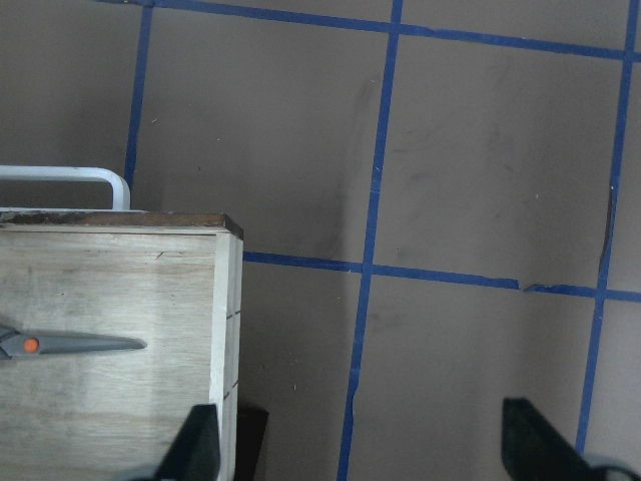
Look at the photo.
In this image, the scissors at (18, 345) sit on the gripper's left.
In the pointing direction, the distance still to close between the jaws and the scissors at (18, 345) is 17.4 centimetres.
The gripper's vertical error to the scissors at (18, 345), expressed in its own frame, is 3.6 centimetres down.
